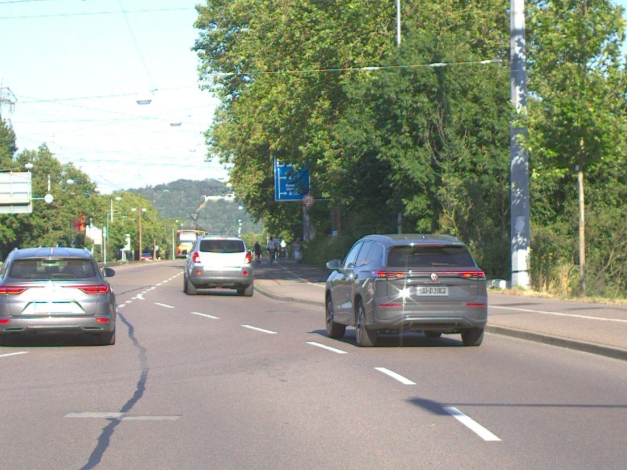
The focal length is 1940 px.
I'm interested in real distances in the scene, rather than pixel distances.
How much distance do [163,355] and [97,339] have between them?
417 centimetres

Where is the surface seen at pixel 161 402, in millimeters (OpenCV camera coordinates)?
(-1460, 1602, 18634)

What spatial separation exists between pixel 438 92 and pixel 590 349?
105 ft

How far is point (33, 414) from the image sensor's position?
17.2 metres

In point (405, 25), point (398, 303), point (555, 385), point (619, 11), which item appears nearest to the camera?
point (555, 385)

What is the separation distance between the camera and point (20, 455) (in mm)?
14153

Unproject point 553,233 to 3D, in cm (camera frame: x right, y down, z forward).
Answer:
(658, -4, 5347)

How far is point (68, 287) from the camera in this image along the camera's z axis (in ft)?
88.9

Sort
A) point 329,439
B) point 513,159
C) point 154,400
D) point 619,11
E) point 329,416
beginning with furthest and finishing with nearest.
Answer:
point 513,159 → point 619,11 → point 154,400 → point 329,416 → point 329,439

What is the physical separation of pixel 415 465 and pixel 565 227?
137 ft

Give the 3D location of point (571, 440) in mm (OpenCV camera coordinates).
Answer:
(2007, 1588, 15165)

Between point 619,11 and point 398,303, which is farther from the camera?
point 619,11

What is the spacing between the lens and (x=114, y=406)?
18.0 meters

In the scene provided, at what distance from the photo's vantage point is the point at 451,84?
58330mm

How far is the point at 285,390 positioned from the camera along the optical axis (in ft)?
65.6

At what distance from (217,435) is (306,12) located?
51.0m

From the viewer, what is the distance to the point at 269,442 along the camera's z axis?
1503 cm

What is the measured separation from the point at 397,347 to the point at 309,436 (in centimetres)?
1252

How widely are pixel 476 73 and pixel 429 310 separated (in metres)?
33.1

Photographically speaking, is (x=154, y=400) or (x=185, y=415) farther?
(x=154, y=400)

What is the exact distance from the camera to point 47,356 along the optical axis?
84.1ft

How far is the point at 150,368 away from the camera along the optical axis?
23.3m

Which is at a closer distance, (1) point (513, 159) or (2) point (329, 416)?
(2) point (329, 416)
